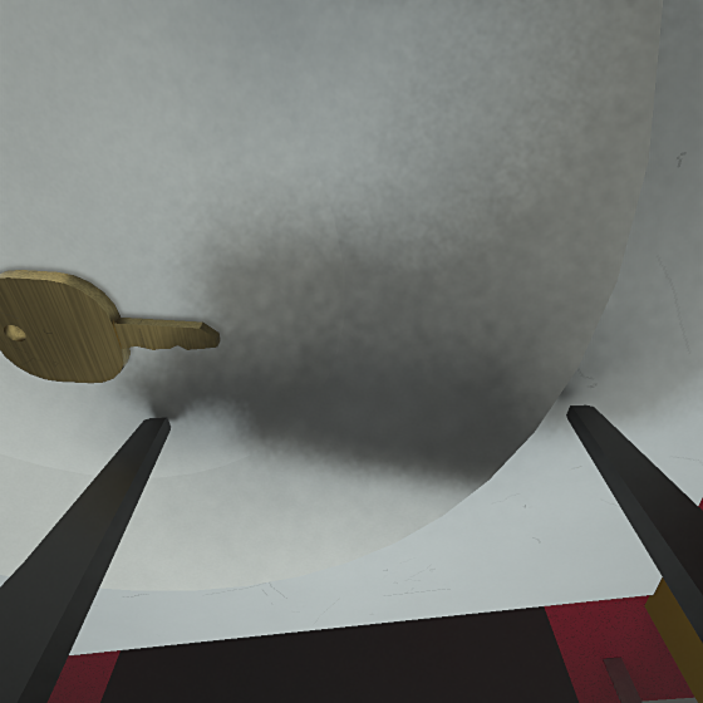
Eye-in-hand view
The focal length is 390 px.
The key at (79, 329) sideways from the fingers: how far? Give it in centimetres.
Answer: Around 5.9 cm to the left.
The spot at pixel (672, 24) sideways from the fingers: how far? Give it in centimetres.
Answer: Around 4.3 cm to the right.
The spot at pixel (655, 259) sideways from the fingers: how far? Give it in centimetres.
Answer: Around 5.7 cm to the right.
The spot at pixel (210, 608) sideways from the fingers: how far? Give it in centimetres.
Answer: Around 6.8 cm to the left.
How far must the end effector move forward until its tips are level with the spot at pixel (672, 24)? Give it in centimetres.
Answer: Estimated 0.6 cm.
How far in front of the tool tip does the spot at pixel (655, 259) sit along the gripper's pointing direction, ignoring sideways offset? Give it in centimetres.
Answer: 0.6 cm along the approach axis.
